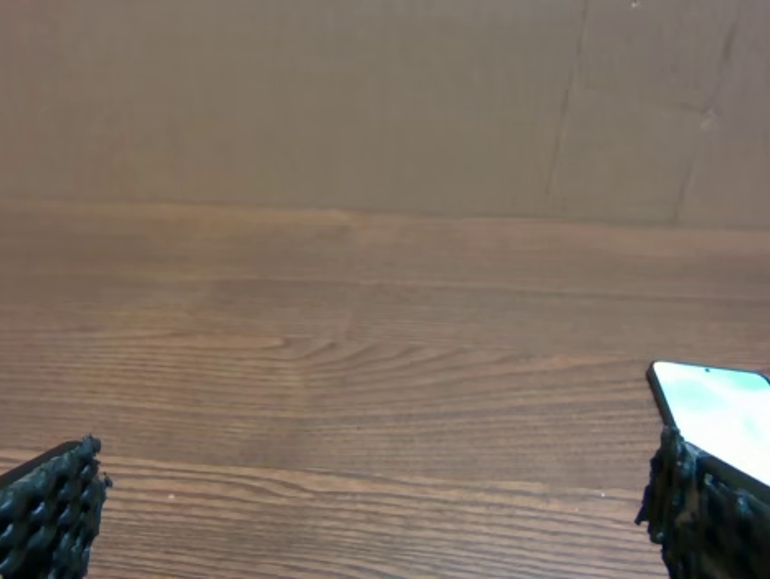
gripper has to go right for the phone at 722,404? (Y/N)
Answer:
Y.
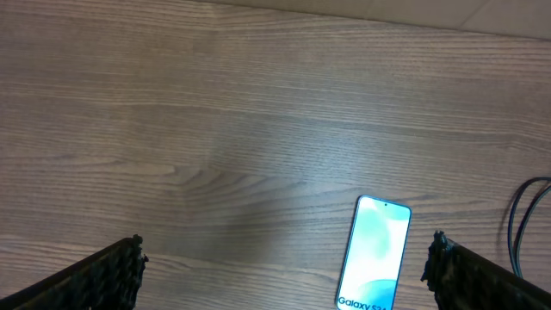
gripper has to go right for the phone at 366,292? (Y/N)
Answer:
Y.
